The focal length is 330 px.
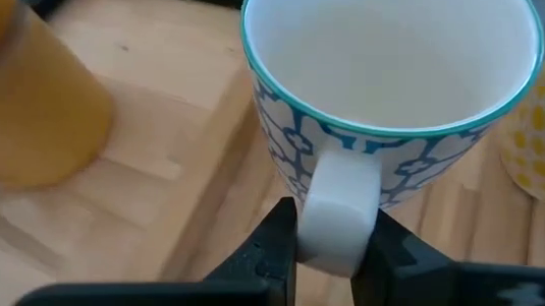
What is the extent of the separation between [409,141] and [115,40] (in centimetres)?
29.9

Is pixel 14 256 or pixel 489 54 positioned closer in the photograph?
pixel 489 54

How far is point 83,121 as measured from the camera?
229 mm

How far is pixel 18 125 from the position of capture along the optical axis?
190 millimetres

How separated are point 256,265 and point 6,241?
0.806 feet

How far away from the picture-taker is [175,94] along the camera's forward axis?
0.853ft

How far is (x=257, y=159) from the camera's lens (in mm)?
220

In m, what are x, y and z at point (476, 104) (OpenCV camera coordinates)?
(0.064, -0.015, 0.100)

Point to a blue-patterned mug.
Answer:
(386,95)

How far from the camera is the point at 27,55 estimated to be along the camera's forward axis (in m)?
0.184

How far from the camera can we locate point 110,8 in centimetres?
32.1

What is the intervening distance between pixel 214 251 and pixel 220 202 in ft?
0.097

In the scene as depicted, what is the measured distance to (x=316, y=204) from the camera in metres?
0.076

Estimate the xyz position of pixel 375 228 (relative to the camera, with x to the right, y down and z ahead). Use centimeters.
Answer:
(2.5, 1.8, 7.9)

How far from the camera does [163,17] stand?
30.3 cm

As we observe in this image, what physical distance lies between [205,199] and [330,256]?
13.0 cm

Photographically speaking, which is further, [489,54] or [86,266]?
[86,266]

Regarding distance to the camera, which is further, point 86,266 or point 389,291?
point 86,266
